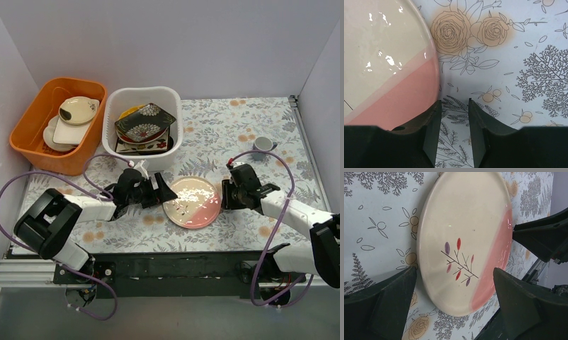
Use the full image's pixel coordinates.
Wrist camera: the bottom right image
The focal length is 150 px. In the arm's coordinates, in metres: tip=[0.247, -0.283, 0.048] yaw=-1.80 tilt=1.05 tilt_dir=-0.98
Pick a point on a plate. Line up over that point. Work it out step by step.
Plate: at (462, 235)
Spot straight below the gripper: (433, 265)
Offset right in the image ~ 0.048 m
Offset up in the image ~ 0.030 m
Image right, in the arm's axes = (cos(yaw), sin(yaw)) = (cos(-1.80), sin(-1.80)) = (-0.227, -0.974)
Image up, in the arm's axes = (-sin(yaw), cos(yaw)) = (0.974, -0.227)
Move = offset right * image right + offset up * image up = 0.048 * (-0.227, -0.974) + 0.030 * (0.974, -0.227) = (0.018, -0.054) m
Goal = tip + move = (0.247, -0.283) + (0.018, -0.054) = (0.265, -0.337) m
Distance to move = sqrt(0.018**2 + (-0.054)**2) = 0.057 m
Lined up before moving (within 0.02 m)? 0.057 >= 0.02, so no
